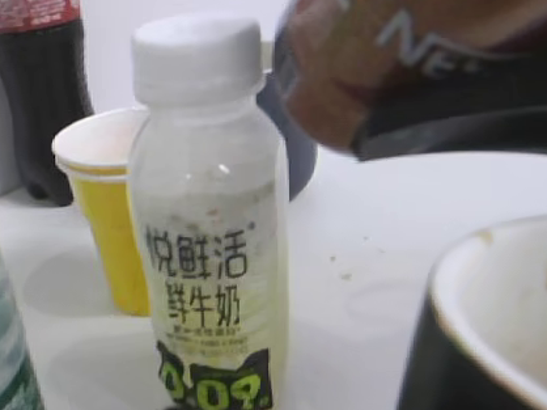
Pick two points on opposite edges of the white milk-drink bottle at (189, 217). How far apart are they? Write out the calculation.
Actual size ~ 5.0 cm
Opposite edges: (132, 222), (285, 210)
Size in the image = sqrt((285 - 132)**2 + (222 - 210)**2) = 153 px
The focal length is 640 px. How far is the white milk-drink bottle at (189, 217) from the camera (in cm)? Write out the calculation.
Distance from the camera = focal length * actual size / size in the image = 640 * 5.0 / 153 = 20.9 cm
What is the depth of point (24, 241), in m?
0.41
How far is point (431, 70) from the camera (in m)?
0.13
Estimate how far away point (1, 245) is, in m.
0.40
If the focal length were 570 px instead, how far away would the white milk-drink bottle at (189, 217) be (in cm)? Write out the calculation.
Distance from the camera = focal length * actual size / size in the image = 570 * 5.0 / 153 = 18.6 cm
